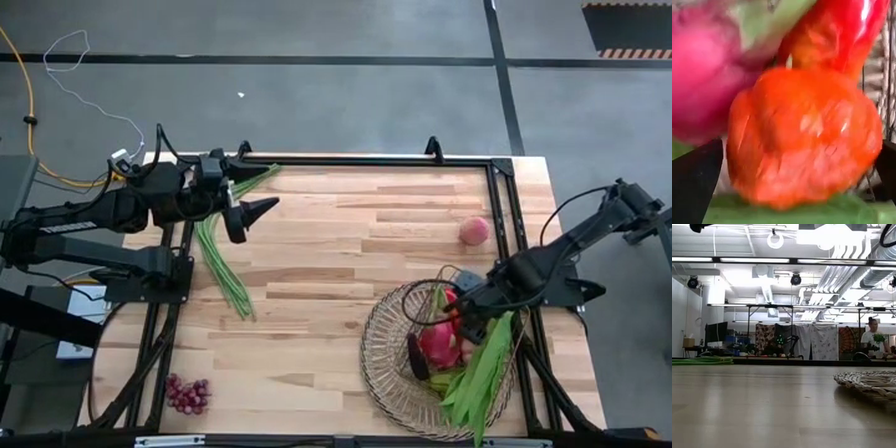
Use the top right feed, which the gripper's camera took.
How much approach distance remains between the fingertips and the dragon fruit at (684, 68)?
1.4 centimeters
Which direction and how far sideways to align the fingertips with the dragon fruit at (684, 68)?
left: 6.3 centimeters
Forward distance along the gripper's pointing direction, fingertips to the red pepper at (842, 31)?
1.5 centimeters
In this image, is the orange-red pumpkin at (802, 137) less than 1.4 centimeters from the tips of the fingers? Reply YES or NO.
NO
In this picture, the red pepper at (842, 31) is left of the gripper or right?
right
